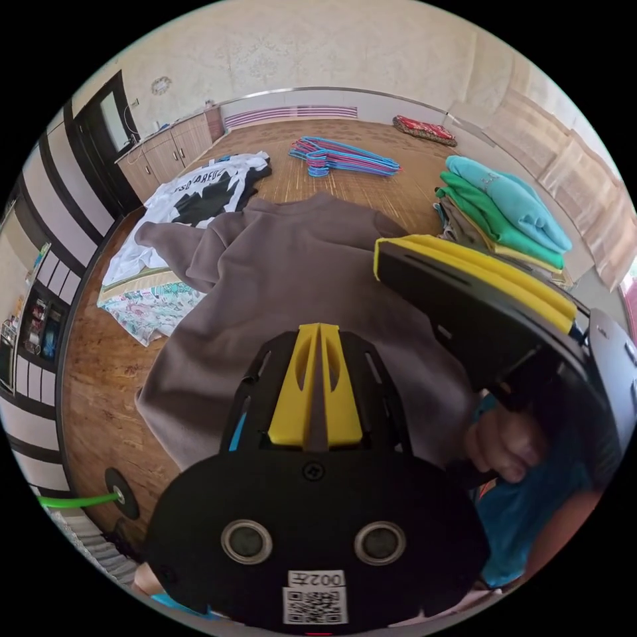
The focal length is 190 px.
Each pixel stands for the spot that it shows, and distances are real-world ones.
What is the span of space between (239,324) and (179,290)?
0.324m

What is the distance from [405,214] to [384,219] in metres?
0.153

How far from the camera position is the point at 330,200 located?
1.603 ft

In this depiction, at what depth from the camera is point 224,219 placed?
411 mm

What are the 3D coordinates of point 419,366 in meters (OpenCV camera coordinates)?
(0.135, 0.059, 0.233)

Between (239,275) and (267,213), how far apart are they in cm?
23.8

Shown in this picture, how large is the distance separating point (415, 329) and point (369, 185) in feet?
2.063

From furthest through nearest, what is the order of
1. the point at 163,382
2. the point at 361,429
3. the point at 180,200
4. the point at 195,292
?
the point at 180,200 > the point at 195,292 > the point at 163,382 > the point at 361,429

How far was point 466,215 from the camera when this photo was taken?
0.332 meters

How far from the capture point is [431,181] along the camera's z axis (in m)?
0.675

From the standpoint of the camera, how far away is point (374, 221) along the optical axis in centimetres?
43.6

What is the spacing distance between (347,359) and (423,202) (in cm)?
77.4

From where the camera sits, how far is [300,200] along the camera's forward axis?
1.648 feet

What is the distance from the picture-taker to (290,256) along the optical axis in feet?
1.191

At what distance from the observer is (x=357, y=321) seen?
28.9 centimetres

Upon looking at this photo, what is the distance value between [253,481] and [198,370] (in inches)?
9.84

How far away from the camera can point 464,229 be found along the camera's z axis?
346 mm

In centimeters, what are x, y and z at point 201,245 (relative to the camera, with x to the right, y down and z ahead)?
(-29.7, -19.3, 38.5)

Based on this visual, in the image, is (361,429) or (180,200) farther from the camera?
(180,200)

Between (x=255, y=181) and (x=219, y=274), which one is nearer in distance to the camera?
(x=219, y=274)

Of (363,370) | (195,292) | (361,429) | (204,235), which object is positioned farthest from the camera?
(195,292)

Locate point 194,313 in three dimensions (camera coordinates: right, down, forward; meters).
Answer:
(-0.220, -0.018, 0.280)

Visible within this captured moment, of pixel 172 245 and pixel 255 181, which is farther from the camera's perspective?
pixel 255 181
